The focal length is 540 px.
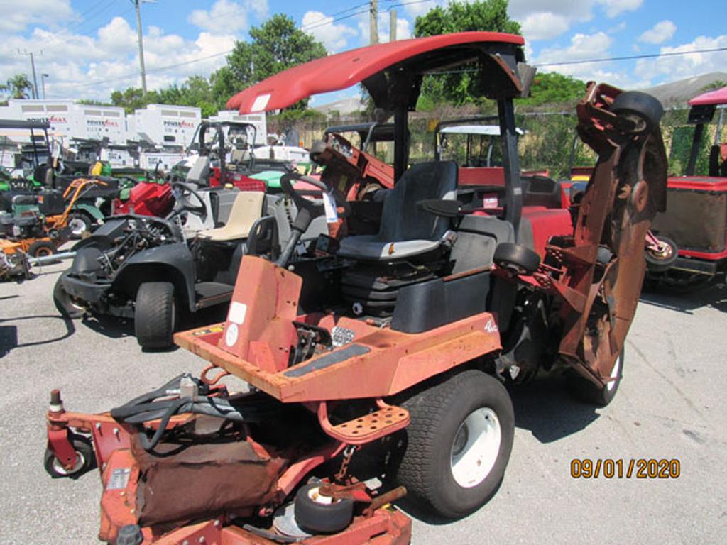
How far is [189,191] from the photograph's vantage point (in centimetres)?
657

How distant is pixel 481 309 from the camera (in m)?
3.12

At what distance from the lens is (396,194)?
3.52 meters

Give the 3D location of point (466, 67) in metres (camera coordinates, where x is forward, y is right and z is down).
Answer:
(3.19, 0.60, -1.21)

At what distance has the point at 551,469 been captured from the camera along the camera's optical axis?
327 centimetres

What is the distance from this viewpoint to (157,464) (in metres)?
2.18

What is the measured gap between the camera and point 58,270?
8.55m

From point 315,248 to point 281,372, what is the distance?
1436mm

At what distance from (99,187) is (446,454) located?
10.2m

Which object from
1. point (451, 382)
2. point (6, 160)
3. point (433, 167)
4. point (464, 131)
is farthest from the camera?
point (6, 160)

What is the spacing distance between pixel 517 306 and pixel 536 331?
0.23 meters

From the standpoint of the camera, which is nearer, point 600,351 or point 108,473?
point 108,473

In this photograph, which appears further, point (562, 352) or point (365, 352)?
point (562, 352)

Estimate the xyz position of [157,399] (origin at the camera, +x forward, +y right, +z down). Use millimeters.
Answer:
(2707, -1027, 635)

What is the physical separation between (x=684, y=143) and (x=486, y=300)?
1233 centimetres

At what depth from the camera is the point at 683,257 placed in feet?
21.7

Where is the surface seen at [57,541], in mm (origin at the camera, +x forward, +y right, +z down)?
(2598, -1464, 1284)

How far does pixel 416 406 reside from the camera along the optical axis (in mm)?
2615

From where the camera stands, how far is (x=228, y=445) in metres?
2.44

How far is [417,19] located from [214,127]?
2063 centimetres

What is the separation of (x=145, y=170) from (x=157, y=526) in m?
14.3

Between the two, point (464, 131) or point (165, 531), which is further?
point (464, 131)

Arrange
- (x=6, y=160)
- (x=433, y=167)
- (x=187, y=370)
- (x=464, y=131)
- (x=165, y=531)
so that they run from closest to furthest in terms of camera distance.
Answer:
(x=165, y=531)
(x=433, y=167)
(x=187, y=370)
(x=464, y=131)
(x=6, y=160)
